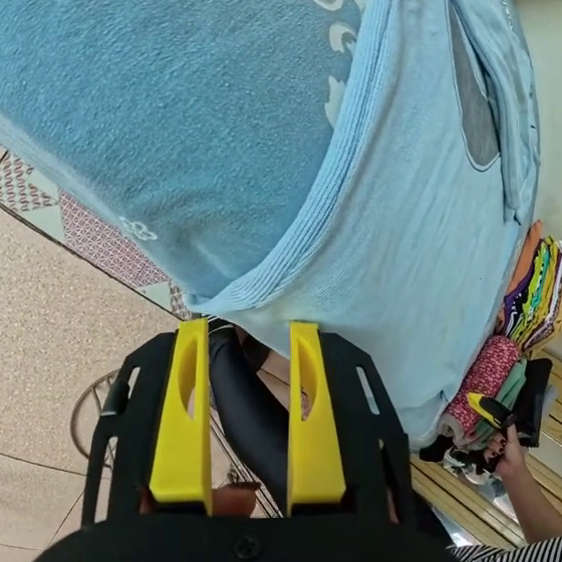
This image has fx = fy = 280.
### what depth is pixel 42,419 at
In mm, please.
about 711 millimeters

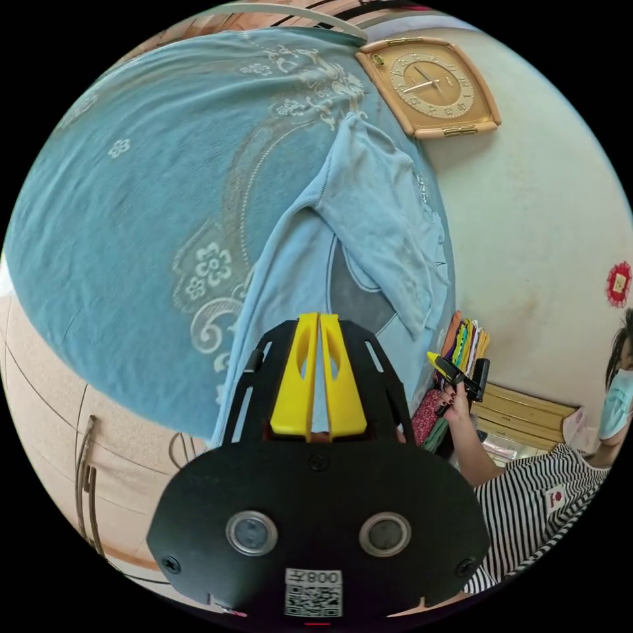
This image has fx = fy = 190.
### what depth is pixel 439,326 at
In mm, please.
about 1078 millimeters

